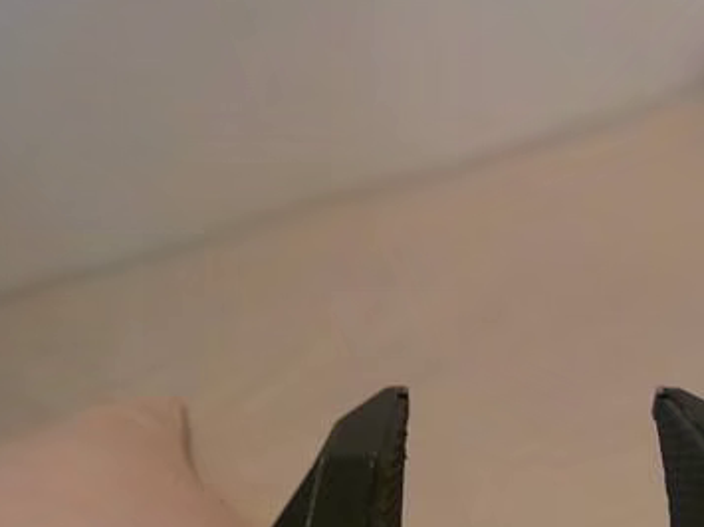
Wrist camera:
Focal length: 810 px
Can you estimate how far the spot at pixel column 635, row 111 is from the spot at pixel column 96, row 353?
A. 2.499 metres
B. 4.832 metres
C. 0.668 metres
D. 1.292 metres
C
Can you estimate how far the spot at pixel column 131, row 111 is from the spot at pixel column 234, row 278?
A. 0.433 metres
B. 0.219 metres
B
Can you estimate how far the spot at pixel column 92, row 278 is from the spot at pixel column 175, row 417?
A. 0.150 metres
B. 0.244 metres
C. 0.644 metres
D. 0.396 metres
D
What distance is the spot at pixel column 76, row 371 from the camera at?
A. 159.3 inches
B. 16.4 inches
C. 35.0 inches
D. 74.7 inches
C
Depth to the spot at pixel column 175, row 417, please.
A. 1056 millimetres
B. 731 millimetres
B
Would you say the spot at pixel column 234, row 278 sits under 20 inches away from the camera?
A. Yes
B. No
B
